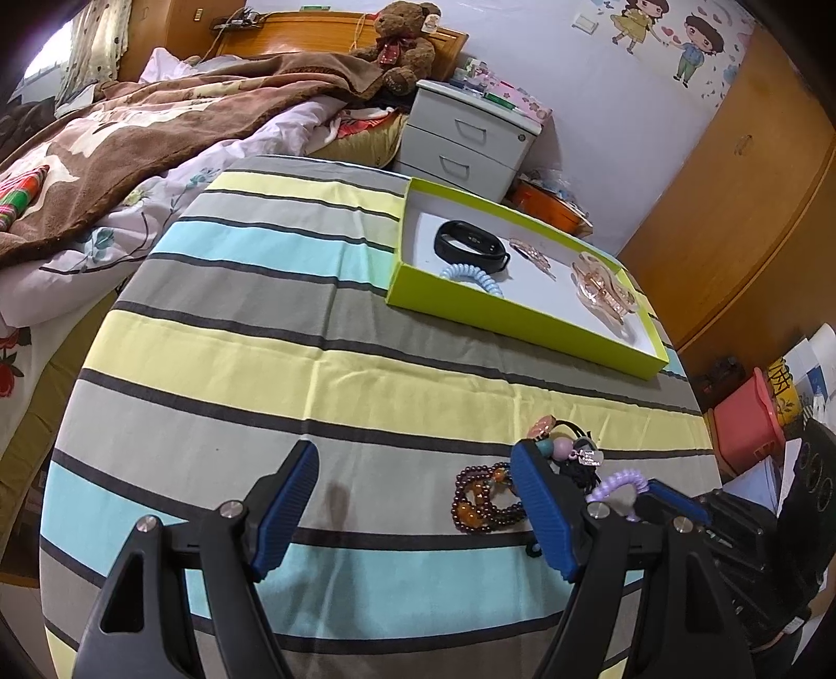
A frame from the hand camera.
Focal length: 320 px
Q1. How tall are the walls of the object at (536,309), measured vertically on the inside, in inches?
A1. 1.2 in

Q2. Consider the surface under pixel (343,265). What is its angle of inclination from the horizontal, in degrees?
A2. 0°

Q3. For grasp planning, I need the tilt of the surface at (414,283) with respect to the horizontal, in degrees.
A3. 88°

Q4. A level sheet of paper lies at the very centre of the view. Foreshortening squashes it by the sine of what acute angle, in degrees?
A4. 48°

